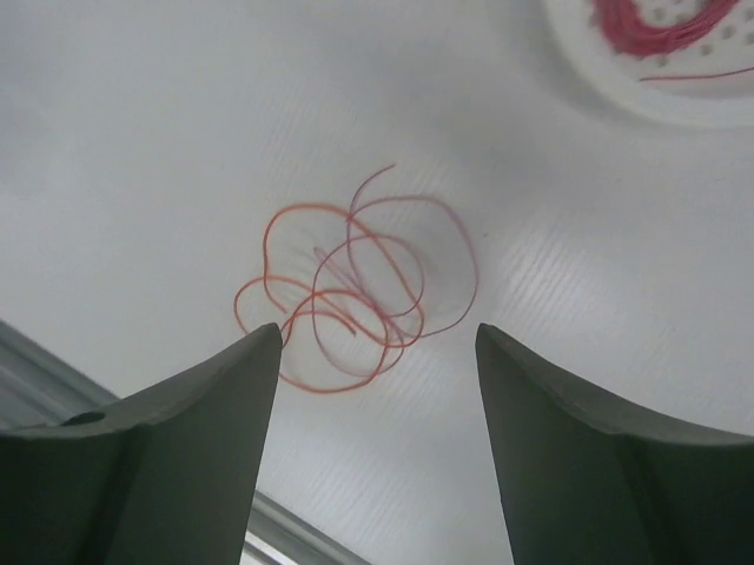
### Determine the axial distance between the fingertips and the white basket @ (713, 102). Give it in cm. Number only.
16.0

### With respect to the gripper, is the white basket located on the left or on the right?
right

